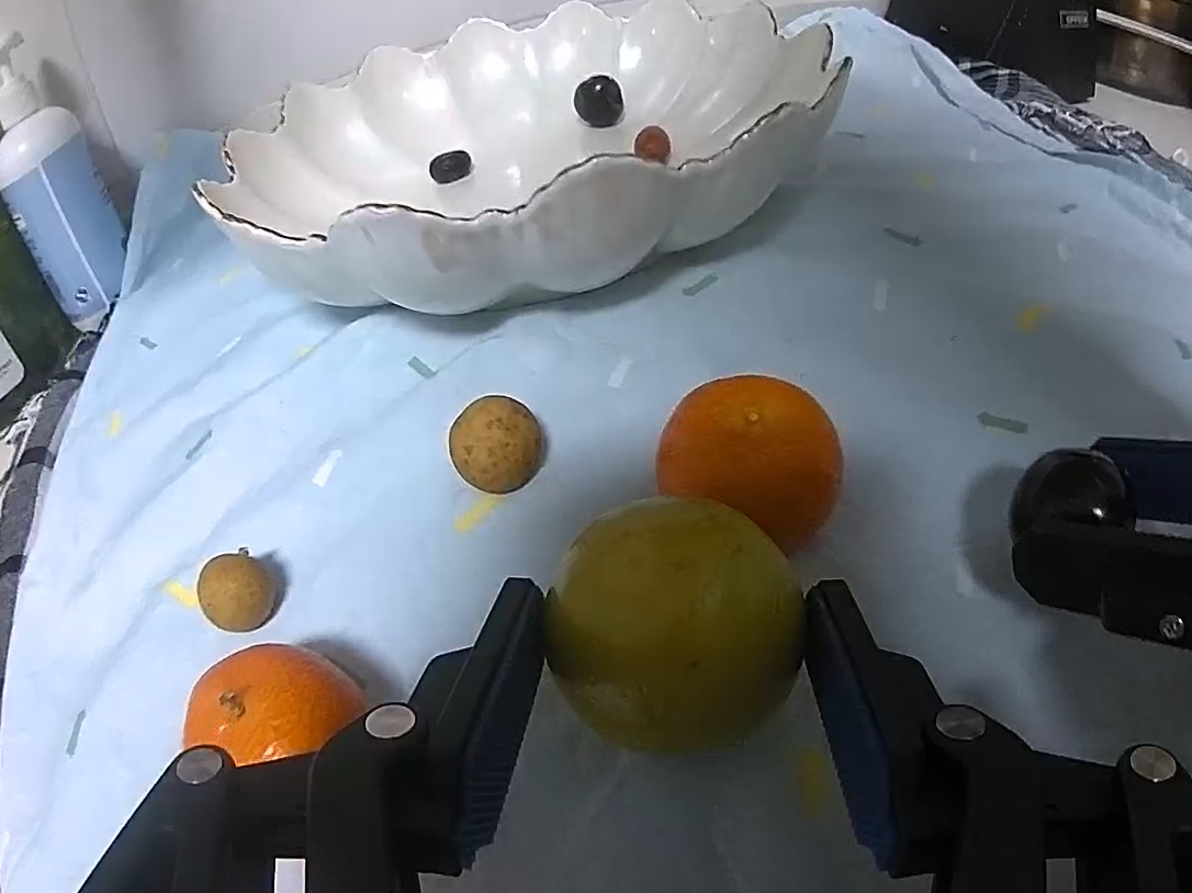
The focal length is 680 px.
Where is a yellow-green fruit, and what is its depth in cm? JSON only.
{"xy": [672, 600], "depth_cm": 10.1}
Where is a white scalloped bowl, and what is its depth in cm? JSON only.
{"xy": [330, 200], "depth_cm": 29.4}
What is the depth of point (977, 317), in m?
0.219
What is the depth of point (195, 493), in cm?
18.5
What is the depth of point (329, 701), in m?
0.116
